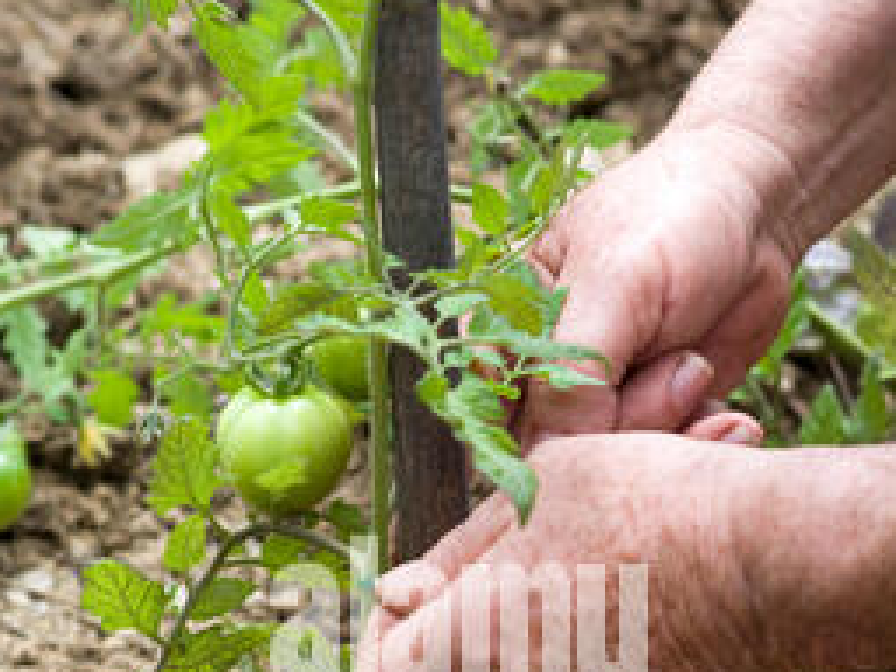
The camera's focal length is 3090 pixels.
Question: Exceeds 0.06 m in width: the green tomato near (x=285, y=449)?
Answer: no

